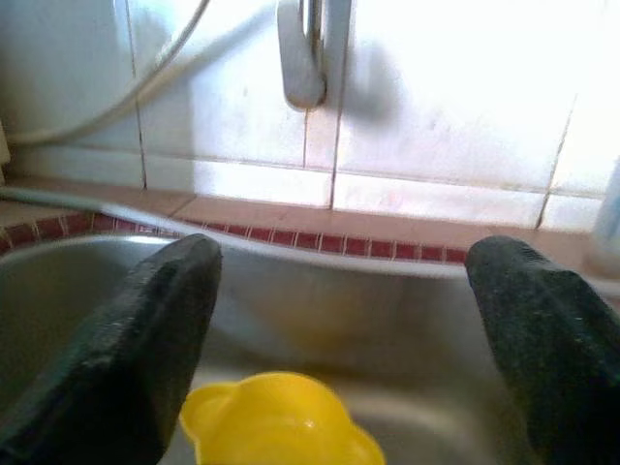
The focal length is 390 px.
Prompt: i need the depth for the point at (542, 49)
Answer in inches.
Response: The point at (542, 49) sits about 12.3 inches away.

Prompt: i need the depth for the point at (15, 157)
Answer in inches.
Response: The point at (15, 157) sits about 15.2 inches away.

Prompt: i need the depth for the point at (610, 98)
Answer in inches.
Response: The point at (610, 98) sits about 12.6 inches away.

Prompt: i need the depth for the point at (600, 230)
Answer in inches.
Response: The point at (600, 230) sits about 11.2 inches away.

